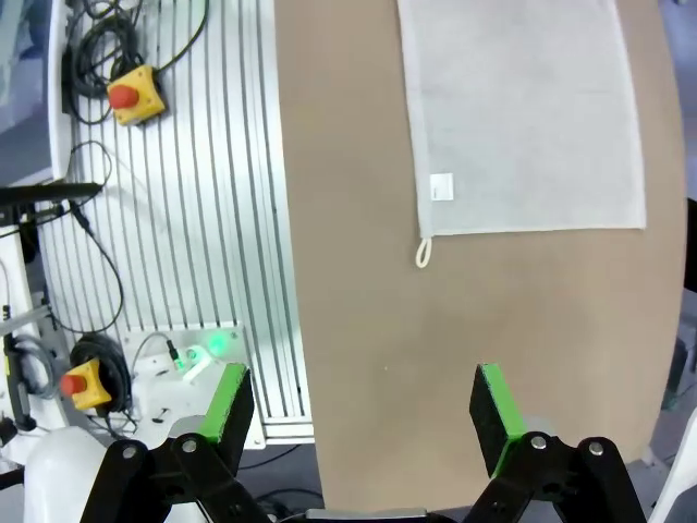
Could you estimate how far pixel (x=626, y=240) is from the camera, in mm? Reply in plain English.
The z-distance from the camera to pixel (x=626, y=240) is 458 mm.

pixel (x=225, y=144) or the towel seen at (x=524, y=108) nearer to camera
Reply in plain English.
Of pixel (x=225, y=144) and the towel seen at (x=524, y=108), nearest the camera position is the towel seen at (x=524, y=108).

Which of the two, pixel (x=472, y=360) or pixel (x=303, y=479), is further from the camera? Reply in plain English.
Of pixel (x=472, y=360) and pixel (x=303, y=479), the one sitting further away is pixel (x=303, y=479).

